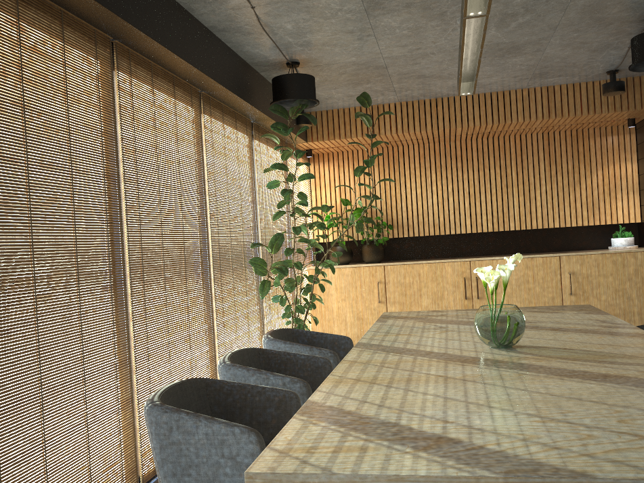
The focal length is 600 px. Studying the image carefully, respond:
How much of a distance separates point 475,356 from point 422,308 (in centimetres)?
551

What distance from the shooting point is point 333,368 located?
14.1ft

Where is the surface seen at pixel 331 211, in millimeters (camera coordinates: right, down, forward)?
(153, -480, 9675)

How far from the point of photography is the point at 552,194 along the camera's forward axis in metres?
9.14

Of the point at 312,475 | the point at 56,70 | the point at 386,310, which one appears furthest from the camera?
the point at 386,310

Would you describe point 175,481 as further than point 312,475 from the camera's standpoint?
Yes

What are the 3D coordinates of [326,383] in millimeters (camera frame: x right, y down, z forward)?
(23, 681, 2873)

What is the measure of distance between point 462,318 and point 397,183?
482cm

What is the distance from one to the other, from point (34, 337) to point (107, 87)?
5.69 feet

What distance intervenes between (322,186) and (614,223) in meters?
4.41

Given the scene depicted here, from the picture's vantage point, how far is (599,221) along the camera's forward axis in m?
9.00

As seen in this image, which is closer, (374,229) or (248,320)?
(248,320)

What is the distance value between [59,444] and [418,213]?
273 inches

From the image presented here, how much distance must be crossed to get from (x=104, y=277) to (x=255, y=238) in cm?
308

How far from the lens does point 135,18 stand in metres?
3.89

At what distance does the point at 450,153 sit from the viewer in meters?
9.44

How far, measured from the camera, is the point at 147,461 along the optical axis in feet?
13.6

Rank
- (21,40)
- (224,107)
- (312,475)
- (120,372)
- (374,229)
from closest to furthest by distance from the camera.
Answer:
(312,475)
(21,40)
(120,372)
(224,107)
(374,229)

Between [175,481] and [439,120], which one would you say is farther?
[439,120]

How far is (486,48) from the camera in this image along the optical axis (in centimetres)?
614

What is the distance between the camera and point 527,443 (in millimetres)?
1886

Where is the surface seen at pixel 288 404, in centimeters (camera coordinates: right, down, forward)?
(-18, 86, 317)

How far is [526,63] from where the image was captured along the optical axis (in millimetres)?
6764
